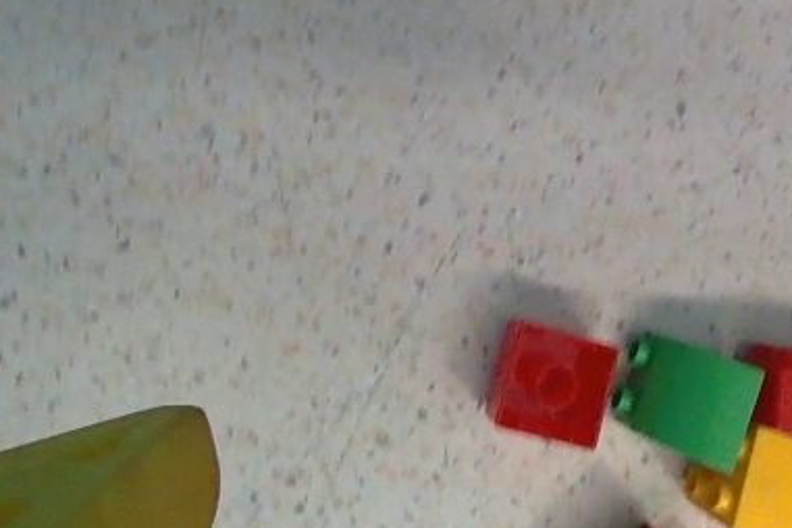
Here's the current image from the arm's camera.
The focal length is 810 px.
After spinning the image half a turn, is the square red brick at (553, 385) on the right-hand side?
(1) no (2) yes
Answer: (1)
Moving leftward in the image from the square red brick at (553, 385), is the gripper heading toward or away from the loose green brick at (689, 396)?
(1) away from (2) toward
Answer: (1)
